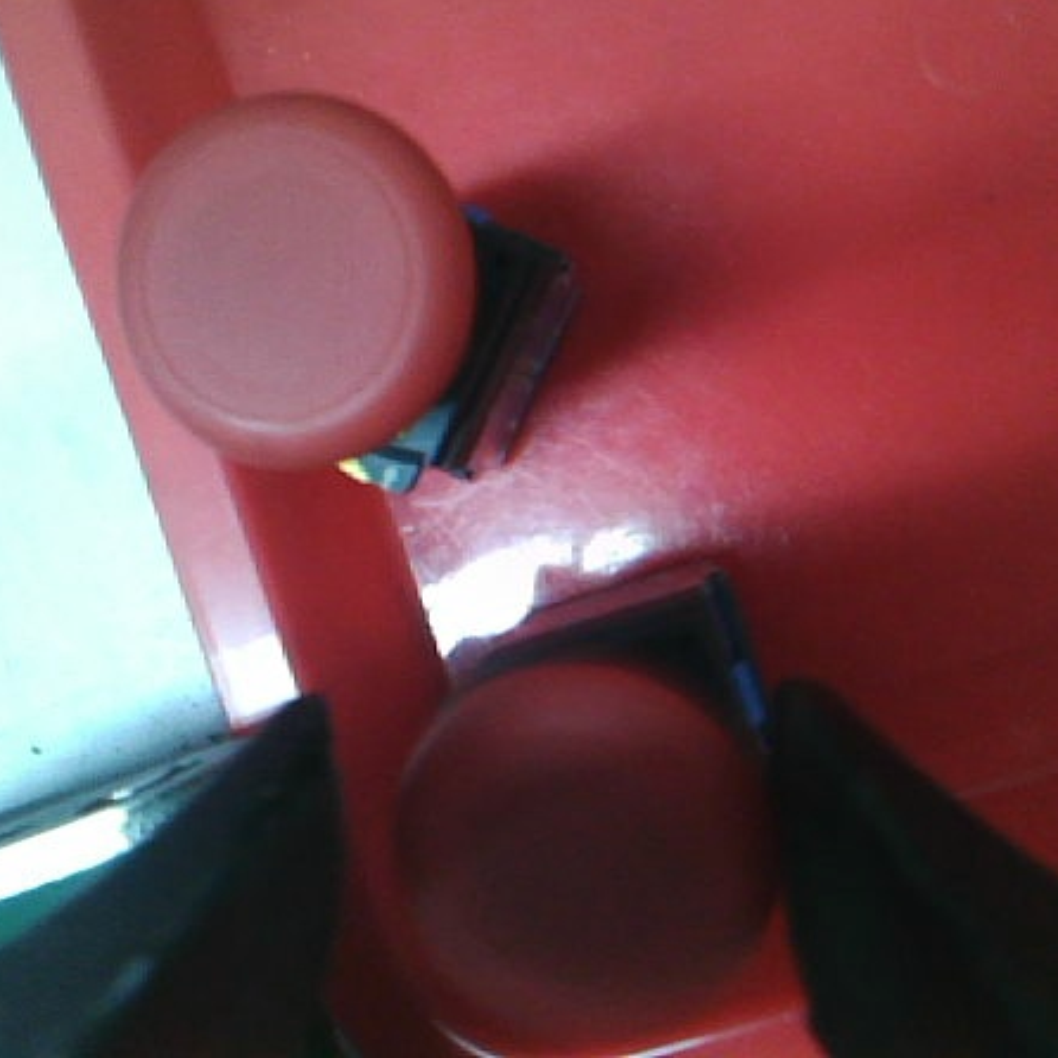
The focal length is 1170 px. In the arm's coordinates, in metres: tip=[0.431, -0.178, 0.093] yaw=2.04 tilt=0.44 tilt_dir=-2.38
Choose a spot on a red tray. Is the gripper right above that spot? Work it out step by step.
Red tray: at (928, 209)
Going straight down, the gripper lands at: (575, 781)
Error right in the picture ≈ 0.047 m
Error up in the picture ≈ 0.074 m
Picture right, in the arm's axes = (cos(yaw), sin(yaw)) = (cos(2.04), sin(2.04)) = (-0.452, 0.892)
Picture up, in the arm's axes = (-sin(yaw), cos(yaw)) = (-0.892, -0.452)
Move = error right × picture right + error up × picture up = 0.047 × (-0.452, 0.892) + 0.074 × (-0.892, -0.452) = (-0.087, 0.008) m
New position = tip + move = (0.431, -0.178) + (-0.087, 0.008) = (0.344, -0.170) m
Distance to move = √((-0.087)² + 0.008²) = 0.087 m
Lined up (within 0.02 m)? 0.087 ≥ 0.02, so no
